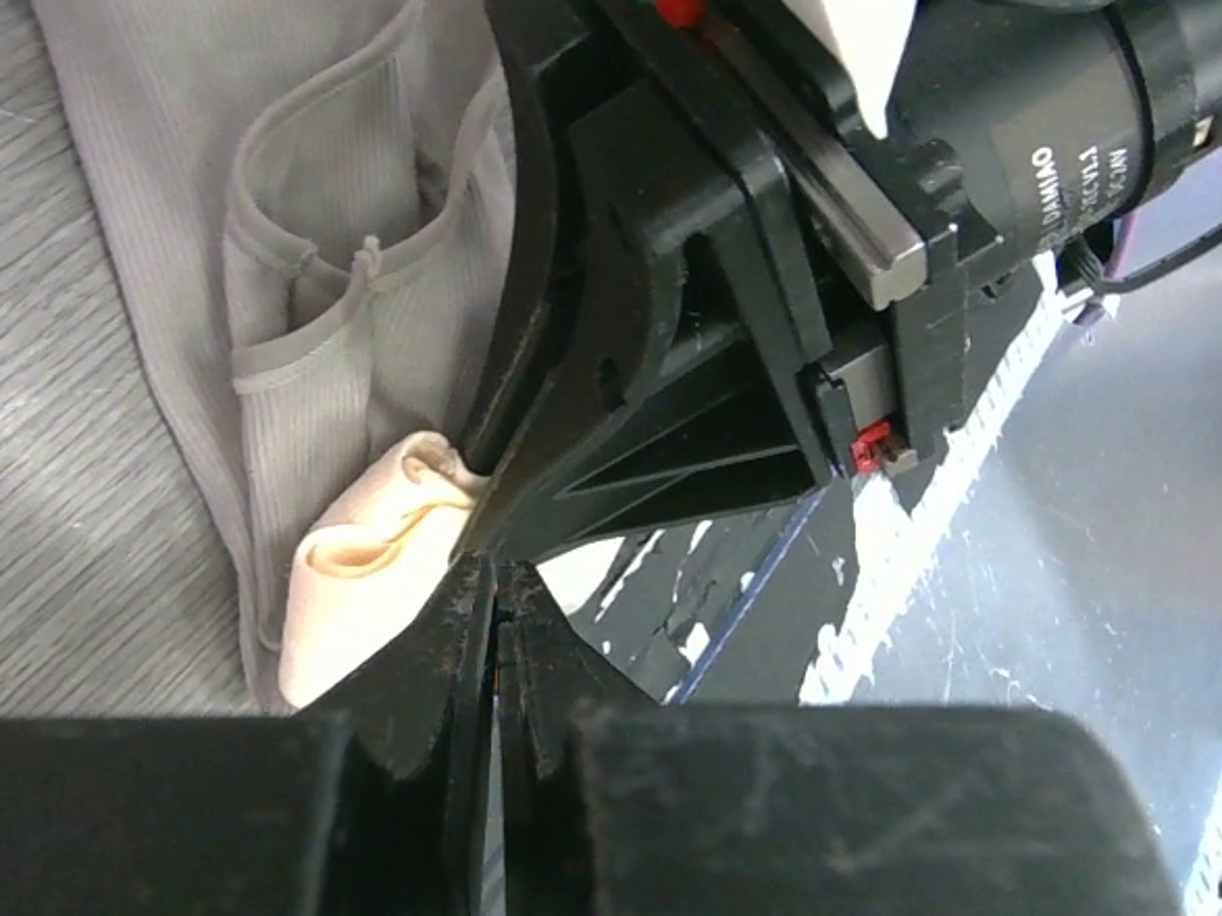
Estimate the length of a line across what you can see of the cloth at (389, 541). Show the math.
Physical size ≈ 5.4 cm
Endpoints: (281, 663), (461, 463)
Size in pixels = sqrt((461 - 281)^2 + (663 - 463)^2) = 269 px
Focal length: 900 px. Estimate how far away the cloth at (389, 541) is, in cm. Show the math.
Depth = focal length * physical size / size in pixels = 900 * 5.4 / 269 = 18.1 cm
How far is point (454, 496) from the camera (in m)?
0.183
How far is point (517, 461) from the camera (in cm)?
17.0
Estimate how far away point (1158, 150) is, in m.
0.124
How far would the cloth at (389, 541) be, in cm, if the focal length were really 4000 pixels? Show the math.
Depth = focal length * physical size / size in pixels = 4000 * 5.4 / 269 = 80.3 cm
